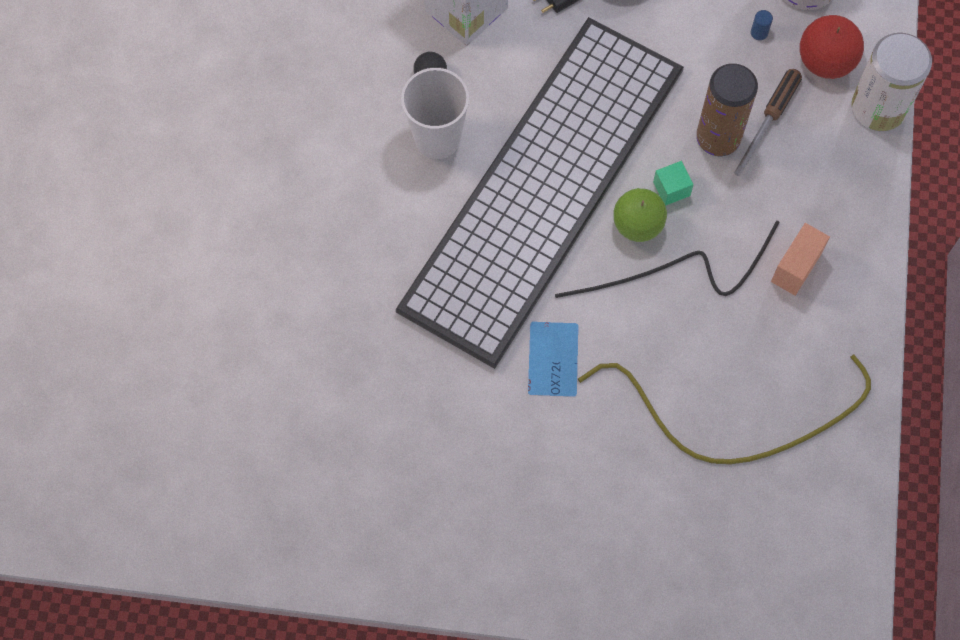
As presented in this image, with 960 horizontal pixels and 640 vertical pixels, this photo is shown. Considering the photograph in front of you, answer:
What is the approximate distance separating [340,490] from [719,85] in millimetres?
604

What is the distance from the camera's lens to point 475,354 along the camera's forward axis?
1854mm

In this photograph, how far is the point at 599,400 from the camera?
6.064ft

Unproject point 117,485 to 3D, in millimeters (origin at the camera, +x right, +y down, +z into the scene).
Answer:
(-394, 180, 1818)

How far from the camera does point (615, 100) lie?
77.09 inches

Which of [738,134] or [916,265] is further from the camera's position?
[916,265]

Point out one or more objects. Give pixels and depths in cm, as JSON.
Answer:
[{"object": "screwdriver", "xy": [773, 111], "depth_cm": 194.6}]

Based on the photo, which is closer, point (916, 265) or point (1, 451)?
point (1, 451)

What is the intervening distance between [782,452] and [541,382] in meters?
0.27

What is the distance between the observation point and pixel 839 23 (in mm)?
1931

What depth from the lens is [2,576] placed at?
178.7cm

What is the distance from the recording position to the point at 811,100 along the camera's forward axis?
1.97 metres

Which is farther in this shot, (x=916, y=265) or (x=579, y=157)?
(x=916, y=265)

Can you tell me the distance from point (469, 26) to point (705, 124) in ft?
0.99

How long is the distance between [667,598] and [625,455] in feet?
0.53

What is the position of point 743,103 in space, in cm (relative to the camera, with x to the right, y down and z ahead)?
(28.7, -23.6, 182.5)

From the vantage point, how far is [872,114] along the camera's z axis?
192.4 centimetres

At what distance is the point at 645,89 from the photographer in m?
1.96
